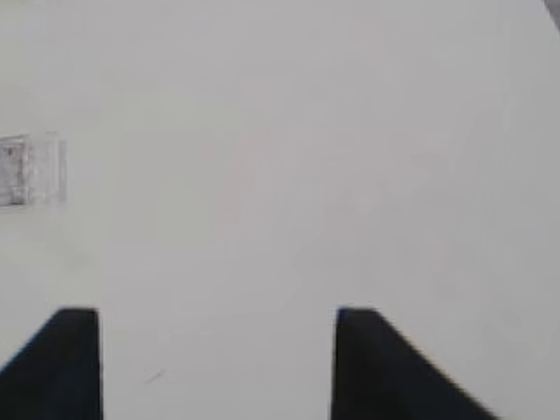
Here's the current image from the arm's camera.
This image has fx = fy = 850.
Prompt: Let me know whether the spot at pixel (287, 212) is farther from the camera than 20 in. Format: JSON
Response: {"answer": false}

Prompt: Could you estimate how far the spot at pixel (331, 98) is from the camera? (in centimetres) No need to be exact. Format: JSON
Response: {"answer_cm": 44}

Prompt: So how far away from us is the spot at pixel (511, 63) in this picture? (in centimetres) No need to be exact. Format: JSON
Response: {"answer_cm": 46}

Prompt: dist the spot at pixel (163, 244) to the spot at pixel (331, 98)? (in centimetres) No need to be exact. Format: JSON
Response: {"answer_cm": 12}

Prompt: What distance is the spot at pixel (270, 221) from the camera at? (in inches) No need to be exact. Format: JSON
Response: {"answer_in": 15}

